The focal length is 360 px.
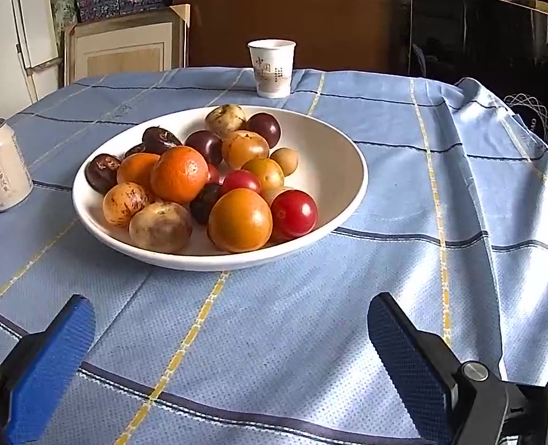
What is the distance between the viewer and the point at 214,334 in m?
0.21

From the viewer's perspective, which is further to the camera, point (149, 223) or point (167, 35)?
point (167, 35)

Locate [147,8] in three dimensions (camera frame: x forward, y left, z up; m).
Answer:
(1.312, 0.544, 0.955)

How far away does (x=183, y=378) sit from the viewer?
0.601 feet

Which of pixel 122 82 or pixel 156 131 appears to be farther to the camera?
pixel 122 82

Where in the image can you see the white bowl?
(341, 175)

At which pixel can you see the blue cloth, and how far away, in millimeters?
(492,210), 297 millimeters

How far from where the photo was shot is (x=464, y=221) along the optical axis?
27.9 centimetres

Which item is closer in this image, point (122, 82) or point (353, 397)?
point (353, 397)

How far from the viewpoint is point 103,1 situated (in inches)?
51.75

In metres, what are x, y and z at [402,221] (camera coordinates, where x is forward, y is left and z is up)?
(0.291, -0.109, -0.001)

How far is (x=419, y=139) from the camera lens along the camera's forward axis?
41.2 cm

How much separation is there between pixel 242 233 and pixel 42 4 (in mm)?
1724

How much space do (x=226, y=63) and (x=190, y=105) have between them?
3.000ft

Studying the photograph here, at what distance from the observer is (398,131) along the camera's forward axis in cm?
43.4

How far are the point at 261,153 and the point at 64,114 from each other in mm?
416

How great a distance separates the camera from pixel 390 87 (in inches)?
21.97

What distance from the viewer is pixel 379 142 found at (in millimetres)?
407

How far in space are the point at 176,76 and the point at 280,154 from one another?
43.2cm
